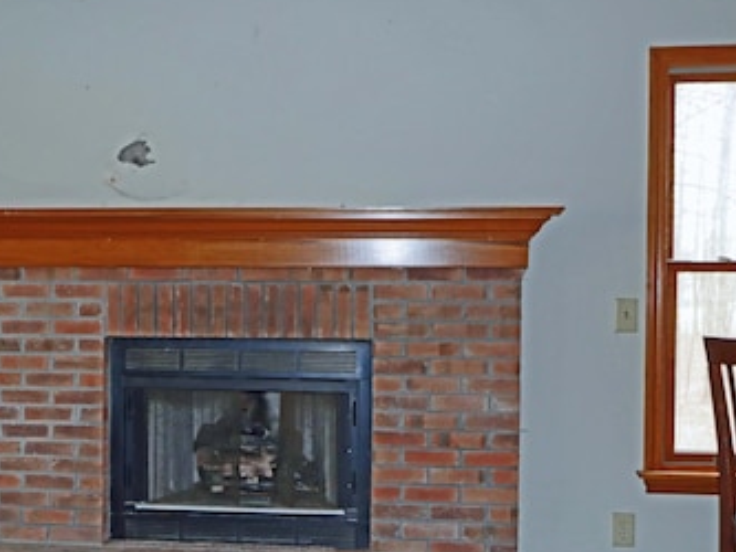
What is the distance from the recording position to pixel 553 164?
12.1 ft

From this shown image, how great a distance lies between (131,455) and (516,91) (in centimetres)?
177

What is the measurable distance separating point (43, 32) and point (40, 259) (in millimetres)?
829

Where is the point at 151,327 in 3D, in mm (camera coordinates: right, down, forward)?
(-718, 171, 3544)

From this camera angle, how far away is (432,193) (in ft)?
12.1

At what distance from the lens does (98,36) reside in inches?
147

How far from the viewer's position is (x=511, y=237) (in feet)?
11.3

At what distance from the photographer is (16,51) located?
3749 millimetres

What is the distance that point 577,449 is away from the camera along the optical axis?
3665 mm

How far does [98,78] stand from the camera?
3736mm

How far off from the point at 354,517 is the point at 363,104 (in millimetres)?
1378

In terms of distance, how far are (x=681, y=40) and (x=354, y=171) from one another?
1.13 m

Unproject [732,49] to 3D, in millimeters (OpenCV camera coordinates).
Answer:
(1168, -726, 3667)

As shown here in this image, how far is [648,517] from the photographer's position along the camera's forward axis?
3663 millimetres

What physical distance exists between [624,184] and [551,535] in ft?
3.91

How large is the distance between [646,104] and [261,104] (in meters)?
1.27

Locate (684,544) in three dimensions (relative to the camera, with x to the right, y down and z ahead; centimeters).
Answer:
(104, 89, 366)

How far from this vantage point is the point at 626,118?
368cm
